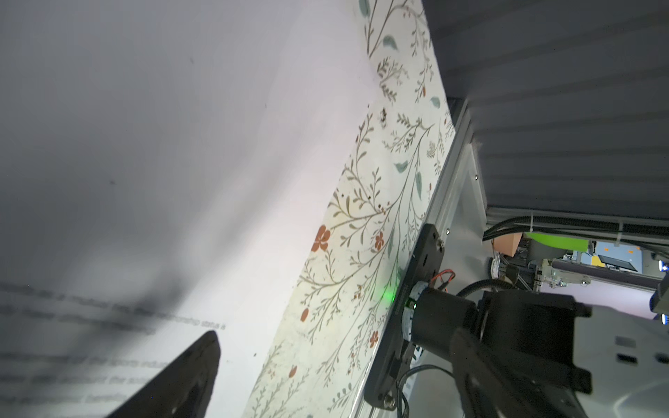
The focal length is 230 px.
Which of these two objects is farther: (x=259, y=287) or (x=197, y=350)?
(x=259, y=287)

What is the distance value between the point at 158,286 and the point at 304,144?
0.103 metres

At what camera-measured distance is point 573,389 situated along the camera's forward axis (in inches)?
5.88

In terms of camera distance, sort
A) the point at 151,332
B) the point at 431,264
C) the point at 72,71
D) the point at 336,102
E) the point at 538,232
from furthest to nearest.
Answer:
1. the point at 538,232
2. the point at 431,264
3. the point at 336,102
4. the point at 151,332
5. the point at 72,71

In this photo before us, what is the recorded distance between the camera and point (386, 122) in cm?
21.7

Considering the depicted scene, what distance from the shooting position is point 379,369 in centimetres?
23.4

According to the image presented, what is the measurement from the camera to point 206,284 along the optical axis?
117mm

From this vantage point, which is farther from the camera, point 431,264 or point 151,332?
point 431,264

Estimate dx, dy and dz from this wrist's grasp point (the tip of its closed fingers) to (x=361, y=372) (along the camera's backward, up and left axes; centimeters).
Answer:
(-13.1, -9.5, -2.6)

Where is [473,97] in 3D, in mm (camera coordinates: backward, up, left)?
(-371, 165, -218)

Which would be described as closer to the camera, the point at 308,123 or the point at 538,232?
the point at 308,123

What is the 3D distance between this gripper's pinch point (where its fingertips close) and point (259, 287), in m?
0.062

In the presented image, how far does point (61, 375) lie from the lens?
8.4 centimetres

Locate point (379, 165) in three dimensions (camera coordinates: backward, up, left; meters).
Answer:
(-0.215, 0.037, -0.040)

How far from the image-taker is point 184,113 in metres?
0.104

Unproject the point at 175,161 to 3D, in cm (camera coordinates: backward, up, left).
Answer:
(-10.3, 2.0, 7.0)

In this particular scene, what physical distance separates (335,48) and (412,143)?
0.130 metres

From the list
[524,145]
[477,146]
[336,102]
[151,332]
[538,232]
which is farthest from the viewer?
[538,232]

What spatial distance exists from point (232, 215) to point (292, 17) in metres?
0.113

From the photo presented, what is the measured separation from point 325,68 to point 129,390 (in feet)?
0.619

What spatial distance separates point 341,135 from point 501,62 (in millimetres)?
292

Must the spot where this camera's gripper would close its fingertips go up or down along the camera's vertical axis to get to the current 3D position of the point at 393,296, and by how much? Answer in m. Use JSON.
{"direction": "down", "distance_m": 0.038}

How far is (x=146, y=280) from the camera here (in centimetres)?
9.9

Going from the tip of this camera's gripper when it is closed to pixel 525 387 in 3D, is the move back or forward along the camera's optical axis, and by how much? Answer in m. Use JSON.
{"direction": "back", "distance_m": 0.027}

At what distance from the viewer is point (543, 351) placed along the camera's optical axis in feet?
0.555

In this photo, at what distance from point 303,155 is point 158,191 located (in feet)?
0.262

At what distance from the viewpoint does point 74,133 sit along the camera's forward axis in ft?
0.266
